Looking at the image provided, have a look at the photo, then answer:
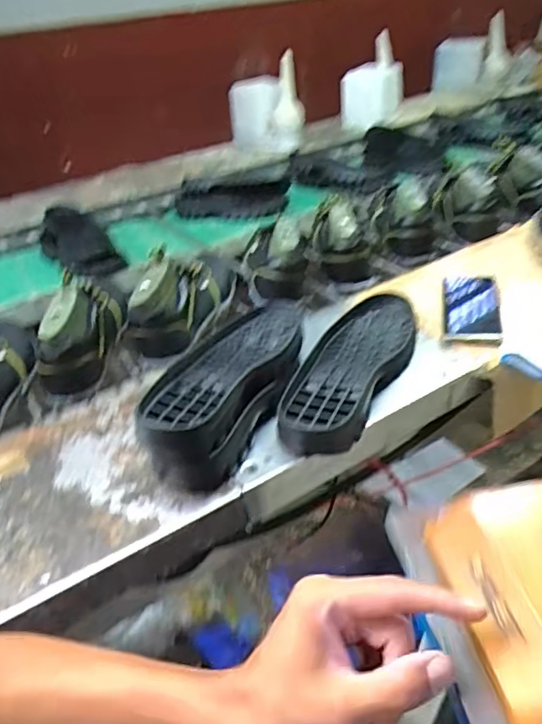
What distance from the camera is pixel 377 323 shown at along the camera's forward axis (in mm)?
730

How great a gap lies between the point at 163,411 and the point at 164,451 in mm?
48

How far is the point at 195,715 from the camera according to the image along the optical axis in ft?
1.021

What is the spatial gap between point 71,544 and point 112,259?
724mm

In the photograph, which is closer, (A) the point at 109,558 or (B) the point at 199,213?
(A) the point at 109,558

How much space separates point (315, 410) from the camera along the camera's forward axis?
58.9 cm

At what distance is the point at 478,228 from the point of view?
1.032 m

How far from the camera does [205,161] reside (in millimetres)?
1656

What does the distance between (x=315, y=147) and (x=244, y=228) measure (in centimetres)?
68.0

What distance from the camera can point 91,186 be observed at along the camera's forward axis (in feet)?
4.868

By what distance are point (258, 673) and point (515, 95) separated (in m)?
2.418

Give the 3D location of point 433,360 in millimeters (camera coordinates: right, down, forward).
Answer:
(202, -2, 676)

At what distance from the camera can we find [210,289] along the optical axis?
2.834 ft

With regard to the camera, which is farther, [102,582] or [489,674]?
[102,582]

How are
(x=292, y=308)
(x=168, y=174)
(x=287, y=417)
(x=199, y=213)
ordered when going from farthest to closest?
(x=168, y=174)
(x=199, y=213)
(x=292, y=308)
(x=287, y=417)

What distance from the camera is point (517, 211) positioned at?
1113 mm

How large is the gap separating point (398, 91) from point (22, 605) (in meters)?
1.992

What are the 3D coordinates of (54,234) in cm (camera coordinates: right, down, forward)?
(-46.5, -27.4, 117.2)

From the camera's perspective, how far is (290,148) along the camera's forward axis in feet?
5.363

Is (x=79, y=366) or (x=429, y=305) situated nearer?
(x=79, y=366)

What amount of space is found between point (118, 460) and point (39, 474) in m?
0.081

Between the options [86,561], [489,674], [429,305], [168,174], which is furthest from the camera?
[168,174]

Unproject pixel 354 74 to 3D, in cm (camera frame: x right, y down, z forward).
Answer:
(27.7, -95.3, 180.6)
